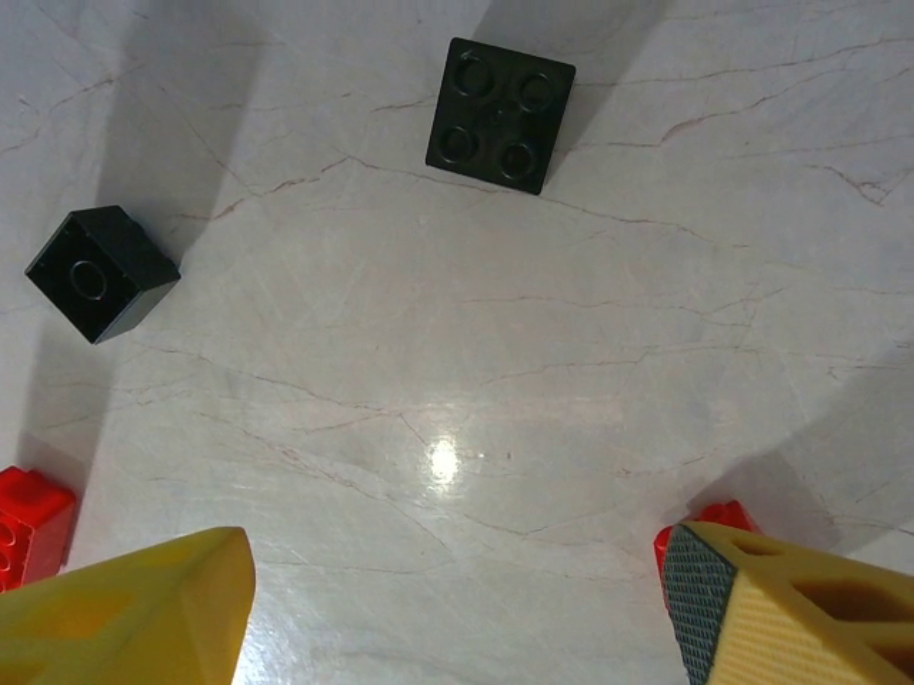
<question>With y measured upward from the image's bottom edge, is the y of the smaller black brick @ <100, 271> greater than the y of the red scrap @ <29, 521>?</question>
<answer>Yes.</answer>
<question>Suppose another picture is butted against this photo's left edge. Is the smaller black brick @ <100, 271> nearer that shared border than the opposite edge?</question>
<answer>Yes.</answer>
